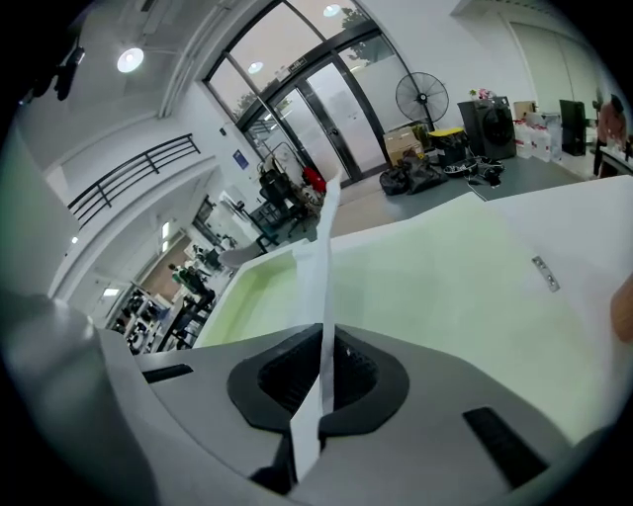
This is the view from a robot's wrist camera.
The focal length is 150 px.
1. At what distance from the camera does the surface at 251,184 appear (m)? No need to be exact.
3.30
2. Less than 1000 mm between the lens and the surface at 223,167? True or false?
false
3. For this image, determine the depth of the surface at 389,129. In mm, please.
2095
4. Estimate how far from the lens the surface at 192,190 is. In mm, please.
3467
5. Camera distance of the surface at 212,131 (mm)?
2467
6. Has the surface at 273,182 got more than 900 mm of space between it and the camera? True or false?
true
